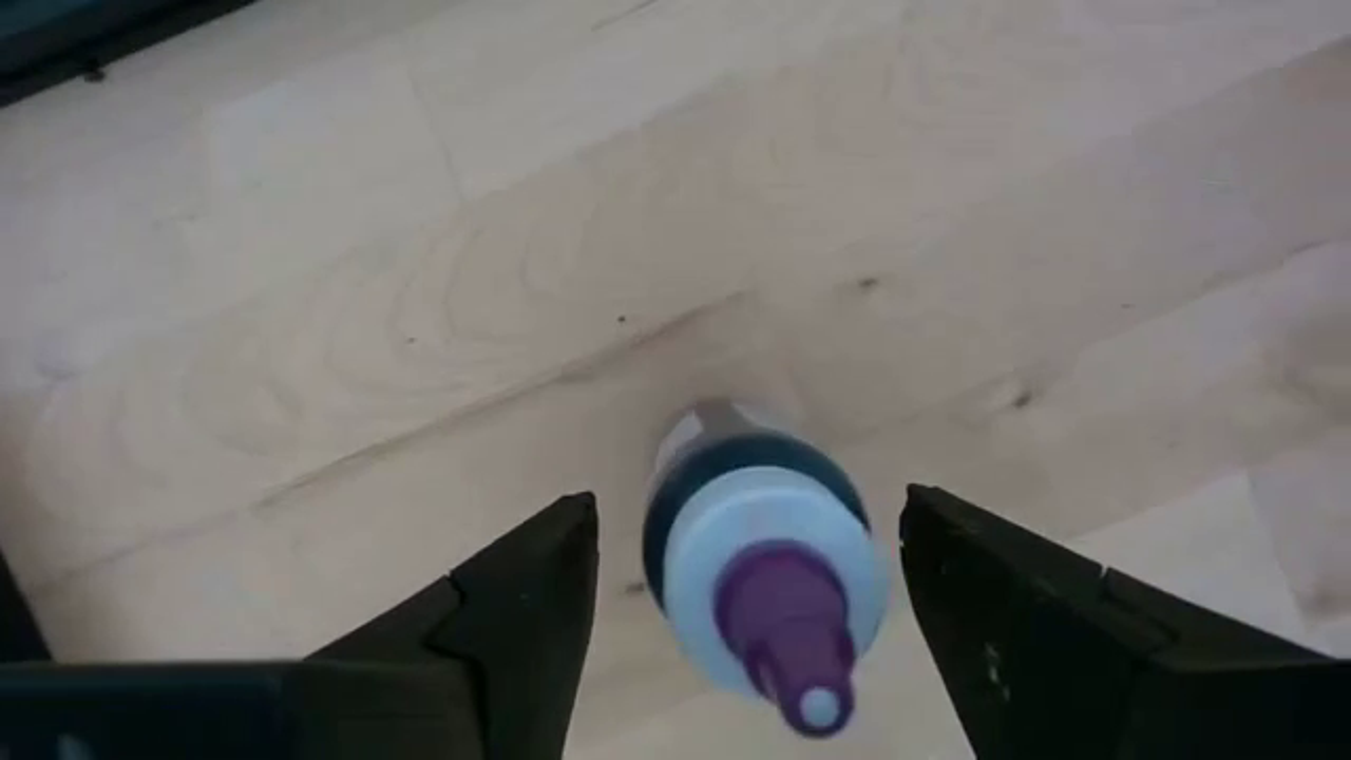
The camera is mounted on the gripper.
- object width the purple cap (cm): 1.3
- depth at the purple cap (cm): 7.6
